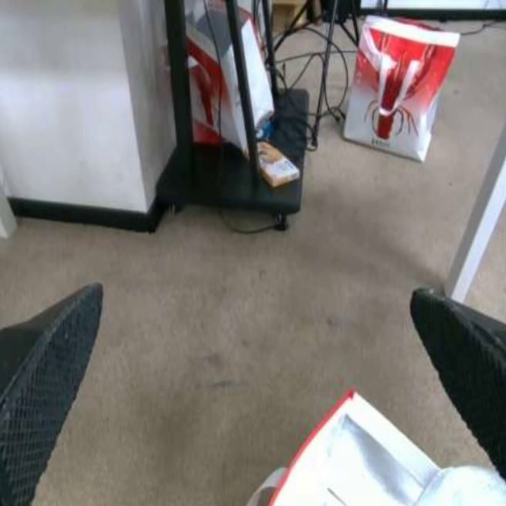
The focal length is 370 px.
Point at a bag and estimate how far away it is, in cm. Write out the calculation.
Location: (403, 60)
Endpoints: (356, 73), (437, 96)
Span in the image = √((437 − 356)² + (96 − 73)²) = 84 px
Real span ≈ 25.4 cm
Distance from the camera = focal length × real span ÷ span in the image = 370 × 25.4 ÷ 84 = 111.9 cm
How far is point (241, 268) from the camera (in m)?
0.942
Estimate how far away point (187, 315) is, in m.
0.852
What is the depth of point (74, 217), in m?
1.074
